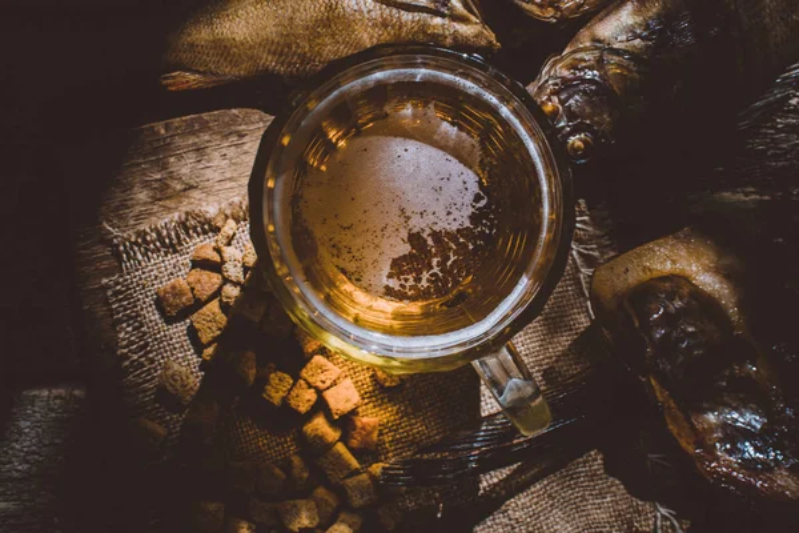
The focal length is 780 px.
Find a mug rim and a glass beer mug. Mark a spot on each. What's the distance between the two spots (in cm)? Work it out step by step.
Mug rim: pixel (450, 351), depth ≈ 23.3 cm
Glass beer mug: pixel (414, 216), depth ≈ 23.9 cm
Difference in the image plane ≈ 4.2 cm
Depth difference = 23.9 − 23.3 = 0.6 cm
Straight-line distance = √(difference in the image plane² + depth difference²) = √(4.2² + 0.6²) = 4.2 cm
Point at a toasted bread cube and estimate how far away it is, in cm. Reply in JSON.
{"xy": [176, 385], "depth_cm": 29.3}
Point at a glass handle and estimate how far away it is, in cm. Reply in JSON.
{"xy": [514, 389], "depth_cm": 23.4}
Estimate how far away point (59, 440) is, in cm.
29.2
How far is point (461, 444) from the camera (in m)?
0.302
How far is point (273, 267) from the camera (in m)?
0.233
